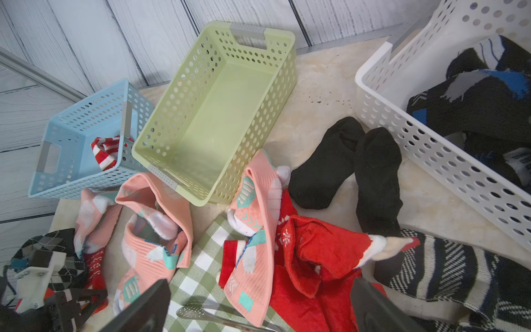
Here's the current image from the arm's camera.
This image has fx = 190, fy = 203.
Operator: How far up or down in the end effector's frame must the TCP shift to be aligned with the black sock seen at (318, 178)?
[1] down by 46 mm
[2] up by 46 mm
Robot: [1] down by 46 mm
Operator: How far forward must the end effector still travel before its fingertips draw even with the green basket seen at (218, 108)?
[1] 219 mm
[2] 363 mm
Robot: [2] 363 mm
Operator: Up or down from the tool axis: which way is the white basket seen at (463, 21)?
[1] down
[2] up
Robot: [2] up
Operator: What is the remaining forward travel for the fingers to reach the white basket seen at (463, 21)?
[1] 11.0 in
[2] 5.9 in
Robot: [1] 11.0 in
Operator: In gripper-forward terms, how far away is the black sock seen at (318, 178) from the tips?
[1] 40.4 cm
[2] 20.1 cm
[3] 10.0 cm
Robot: [2] 20.1 cm
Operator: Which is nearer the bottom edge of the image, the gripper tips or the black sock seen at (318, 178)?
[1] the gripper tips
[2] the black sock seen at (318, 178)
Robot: [1] the gripper tips
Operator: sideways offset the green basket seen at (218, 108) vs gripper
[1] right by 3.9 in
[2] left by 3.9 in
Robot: [2] left by 3.9 in
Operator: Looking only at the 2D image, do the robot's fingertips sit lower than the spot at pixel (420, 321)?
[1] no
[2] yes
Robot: [1] no
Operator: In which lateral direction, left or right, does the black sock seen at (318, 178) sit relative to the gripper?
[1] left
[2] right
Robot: [2] right
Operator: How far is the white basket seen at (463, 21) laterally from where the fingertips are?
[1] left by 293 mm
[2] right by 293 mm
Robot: [2] right by 293 mm
